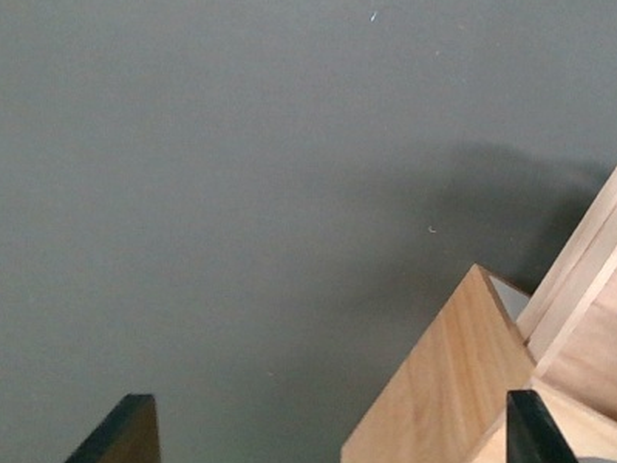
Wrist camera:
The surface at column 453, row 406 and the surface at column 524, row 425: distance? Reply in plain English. The distance is about 0.363 m.
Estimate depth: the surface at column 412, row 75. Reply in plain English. Looks like 0.525 m.
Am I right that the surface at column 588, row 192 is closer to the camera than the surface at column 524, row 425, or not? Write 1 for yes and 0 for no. 0
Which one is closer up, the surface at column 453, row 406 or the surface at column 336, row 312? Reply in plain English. The surface at column 453, row 406 sits closer.
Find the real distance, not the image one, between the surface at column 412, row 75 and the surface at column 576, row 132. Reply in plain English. I'd say 0.163 m.
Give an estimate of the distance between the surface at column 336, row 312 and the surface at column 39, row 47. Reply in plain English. 0.366 m or so.
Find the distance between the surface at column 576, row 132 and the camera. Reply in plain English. About 0.529 m.
